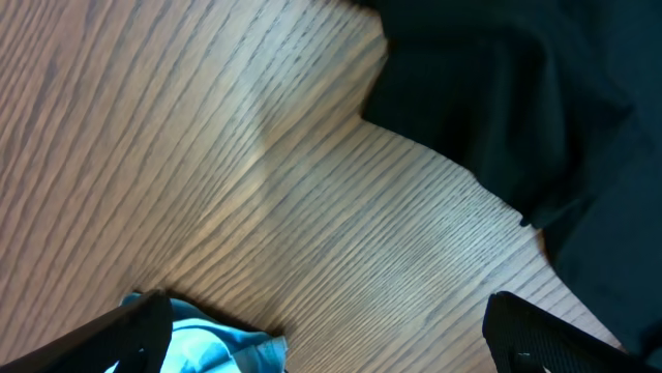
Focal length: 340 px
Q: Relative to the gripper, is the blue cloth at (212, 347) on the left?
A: Yes
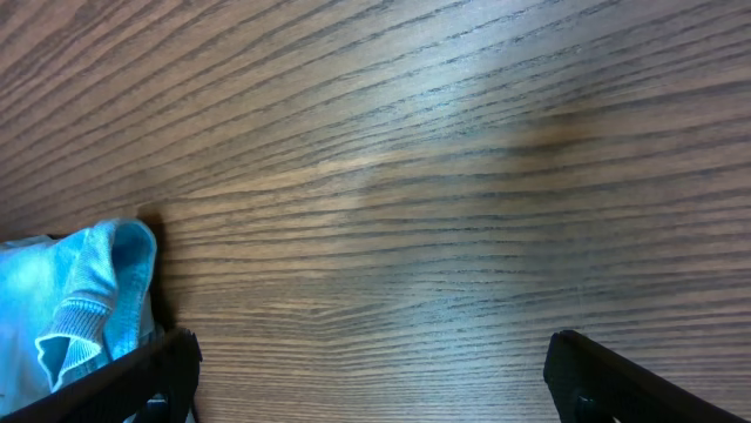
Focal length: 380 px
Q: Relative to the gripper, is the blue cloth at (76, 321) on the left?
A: Yes
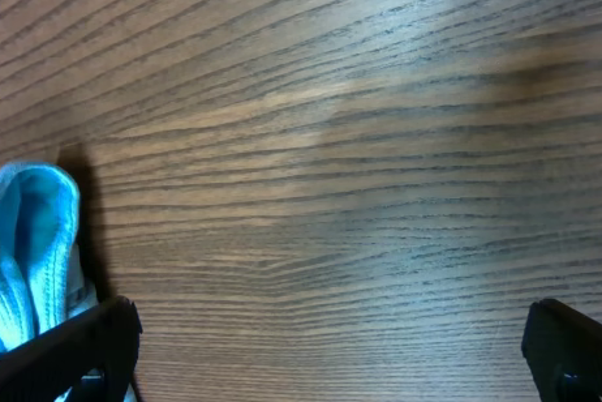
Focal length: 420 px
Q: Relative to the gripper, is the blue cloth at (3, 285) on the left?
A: Yes
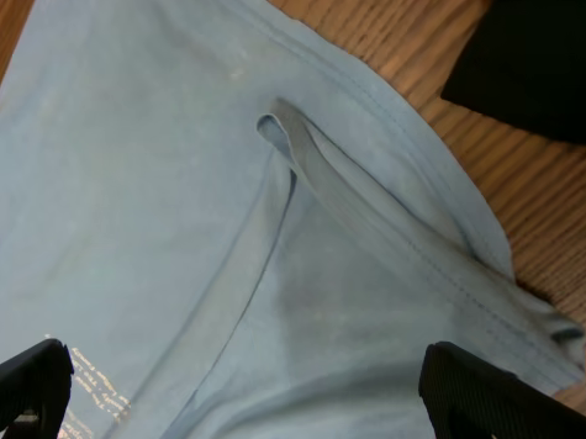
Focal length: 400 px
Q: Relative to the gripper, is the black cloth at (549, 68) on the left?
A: No
